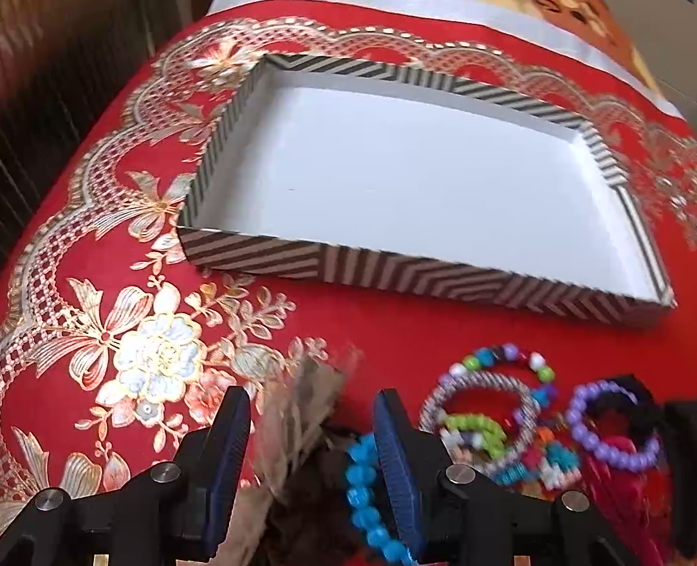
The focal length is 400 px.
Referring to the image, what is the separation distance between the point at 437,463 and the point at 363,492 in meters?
0.072

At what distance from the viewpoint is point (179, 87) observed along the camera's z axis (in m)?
0.347

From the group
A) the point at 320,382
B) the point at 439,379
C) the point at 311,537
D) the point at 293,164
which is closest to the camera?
the point at 311,537

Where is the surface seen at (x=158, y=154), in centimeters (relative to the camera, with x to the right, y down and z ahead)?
(-15.2, -10.8, 28.5)

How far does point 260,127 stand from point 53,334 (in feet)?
0.730

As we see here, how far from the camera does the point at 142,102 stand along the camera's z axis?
32.9 cm

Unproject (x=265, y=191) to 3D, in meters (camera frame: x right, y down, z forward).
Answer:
(-0.056, -0.063, 0.264)

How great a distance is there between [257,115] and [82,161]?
15.9cm

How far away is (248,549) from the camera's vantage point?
12.0cm

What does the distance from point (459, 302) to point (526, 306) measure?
0.043 m

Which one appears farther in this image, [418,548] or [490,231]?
[490,231]

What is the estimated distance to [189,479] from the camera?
0.072 metres

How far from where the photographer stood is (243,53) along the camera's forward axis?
37.4 cm

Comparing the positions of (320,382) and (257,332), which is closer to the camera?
(320,382)

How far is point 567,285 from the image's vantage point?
0.664ft

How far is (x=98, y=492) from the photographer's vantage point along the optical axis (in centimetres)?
14.9

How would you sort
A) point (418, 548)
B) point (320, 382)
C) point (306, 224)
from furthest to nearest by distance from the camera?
point (306, 224) > point (320, 382) > point (418, 548)

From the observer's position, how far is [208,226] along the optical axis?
0.226 metres

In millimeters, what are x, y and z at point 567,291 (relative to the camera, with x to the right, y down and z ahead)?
(129, 3, 208)

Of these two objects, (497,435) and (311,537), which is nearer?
(311,537)

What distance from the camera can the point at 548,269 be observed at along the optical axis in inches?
9.97
